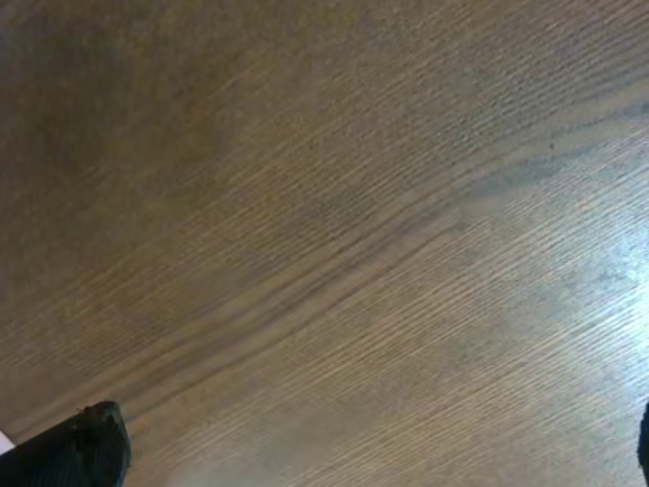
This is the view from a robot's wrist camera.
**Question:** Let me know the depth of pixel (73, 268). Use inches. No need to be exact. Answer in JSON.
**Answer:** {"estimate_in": 9}

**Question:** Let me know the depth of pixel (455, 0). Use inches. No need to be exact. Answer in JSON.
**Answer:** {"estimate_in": 8}

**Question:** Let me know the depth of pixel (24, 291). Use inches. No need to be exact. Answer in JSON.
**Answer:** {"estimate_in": 9}

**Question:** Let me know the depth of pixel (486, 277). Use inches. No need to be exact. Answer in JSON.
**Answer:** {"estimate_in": 9}

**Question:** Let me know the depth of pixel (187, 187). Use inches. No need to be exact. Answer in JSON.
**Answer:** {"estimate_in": 9}

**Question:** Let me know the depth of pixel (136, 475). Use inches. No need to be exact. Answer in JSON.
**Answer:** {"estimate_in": 10}

